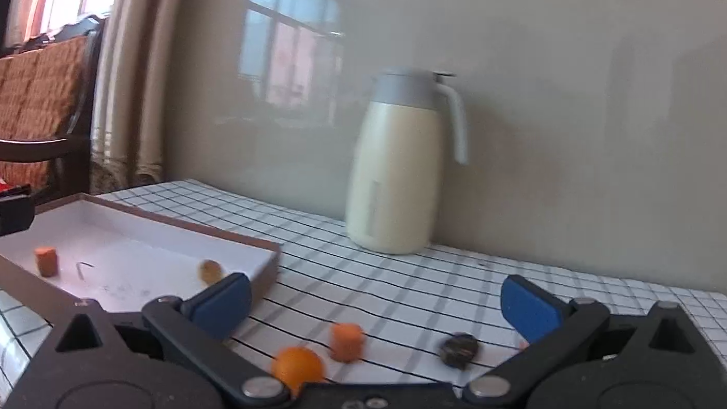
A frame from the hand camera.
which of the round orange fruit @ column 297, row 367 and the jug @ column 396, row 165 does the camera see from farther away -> the jug
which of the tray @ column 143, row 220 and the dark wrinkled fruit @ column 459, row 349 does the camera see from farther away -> the tray
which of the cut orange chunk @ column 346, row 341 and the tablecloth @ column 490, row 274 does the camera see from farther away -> the tablecloth
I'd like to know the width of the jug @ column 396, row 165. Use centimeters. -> 13.4 cm
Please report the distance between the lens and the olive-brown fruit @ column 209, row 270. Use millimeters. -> 374 mm
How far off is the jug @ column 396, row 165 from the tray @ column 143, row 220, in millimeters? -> 352 mm
